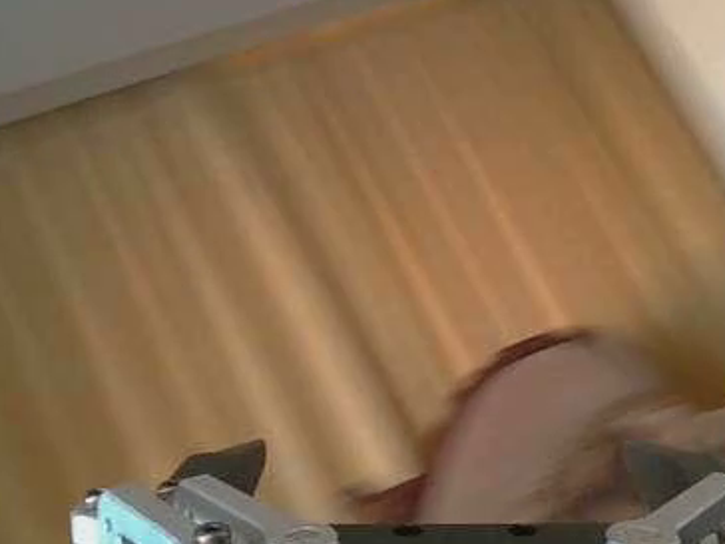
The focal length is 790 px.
point column 510, row 270 further than 3.6m from cam
Yes or no? Answer: No.
Please report the distance between the lens and point column 241, row 363. Report lengths in m. Answer: Roughly 1.70m.
Give me the depth of point column 174, row 273. Report lengths in m. Answer: I'd say 1.75m.
Compute the norm of the vector from point column 194, row 118 to point column 614, row 230. Report lengths in m. Answer: They're about 1.07m apart.
Say the depth of point column 194, row 118. Report lengths in m. Answer: 1.87m, roughly.
What's the distance from my viewpoint to point column 58, row 204 in m? Answer: Roughly 1.75m.
